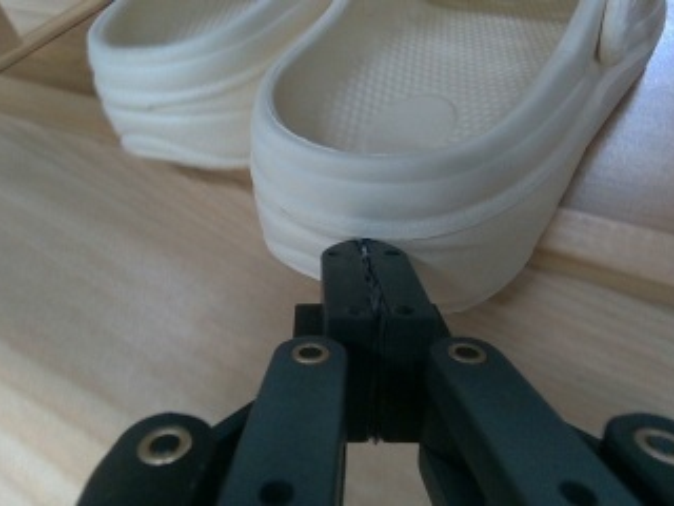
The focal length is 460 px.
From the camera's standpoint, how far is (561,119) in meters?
0.123

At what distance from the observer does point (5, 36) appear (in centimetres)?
28.5

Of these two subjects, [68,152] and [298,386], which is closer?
[298,386]

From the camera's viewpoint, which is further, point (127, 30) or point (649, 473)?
point (127, 30)

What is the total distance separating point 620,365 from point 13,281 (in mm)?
211

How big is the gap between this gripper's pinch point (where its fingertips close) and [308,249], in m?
0.022

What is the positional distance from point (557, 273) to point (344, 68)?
0.106m

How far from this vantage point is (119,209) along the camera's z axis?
0.193 m

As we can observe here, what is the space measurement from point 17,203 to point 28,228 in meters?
0.021

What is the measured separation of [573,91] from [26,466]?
0.621ft

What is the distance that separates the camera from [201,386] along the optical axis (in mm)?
139

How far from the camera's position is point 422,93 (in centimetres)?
18.5

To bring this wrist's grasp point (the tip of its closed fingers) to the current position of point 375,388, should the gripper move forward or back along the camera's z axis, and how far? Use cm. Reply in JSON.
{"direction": "back", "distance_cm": 3.4}

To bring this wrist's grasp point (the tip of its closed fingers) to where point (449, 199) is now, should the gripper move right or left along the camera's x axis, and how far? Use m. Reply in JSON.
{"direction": "right", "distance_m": 0.019}

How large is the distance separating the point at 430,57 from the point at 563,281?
109 millimetres

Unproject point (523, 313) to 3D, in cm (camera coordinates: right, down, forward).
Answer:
(5.7, 1.8, 14.2)

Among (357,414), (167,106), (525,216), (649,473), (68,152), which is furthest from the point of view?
(68,152)

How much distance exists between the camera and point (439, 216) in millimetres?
102

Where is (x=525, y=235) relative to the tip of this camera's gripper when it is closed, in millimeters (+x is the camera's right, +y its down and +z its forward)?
(47, -11, 16)

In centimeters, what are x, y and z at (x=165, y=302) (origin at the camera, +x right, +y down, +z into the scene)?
(-6.1, 1.7, 16.0)

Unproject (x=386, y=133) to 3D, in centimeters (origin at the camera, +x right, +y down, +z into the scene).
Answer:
(1.8, -4.4, 17.1)

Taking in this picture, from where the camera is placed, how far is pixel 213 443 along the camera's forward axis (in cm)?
5.5

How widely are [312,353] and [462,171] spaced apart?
1.99 inches

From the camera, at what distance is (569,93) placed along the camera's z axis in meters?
0.126

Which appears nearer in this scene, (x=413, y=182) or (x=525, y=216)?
(x=413, y=182)

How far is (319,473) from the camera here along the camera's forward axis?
0.049m

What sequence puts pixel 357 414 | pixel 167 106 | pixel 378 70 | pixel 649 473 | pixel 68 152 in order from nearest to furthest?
pixel 649 473
pixel 357 414
pixel 167 106
pixel 378 70
pixel 68 152
